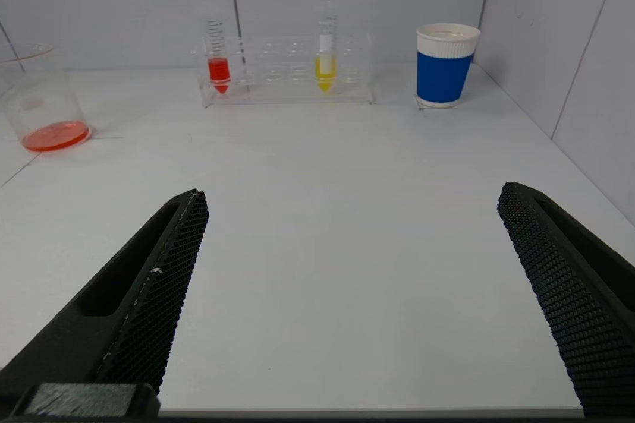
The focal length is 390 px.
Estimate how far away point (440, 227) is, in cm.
32.8
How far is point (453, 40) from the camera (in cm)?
45.2
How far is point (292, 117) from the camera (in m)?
0.505
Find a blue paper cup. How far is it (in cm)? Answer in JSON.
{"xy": [446, 38], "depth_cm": 45.4}
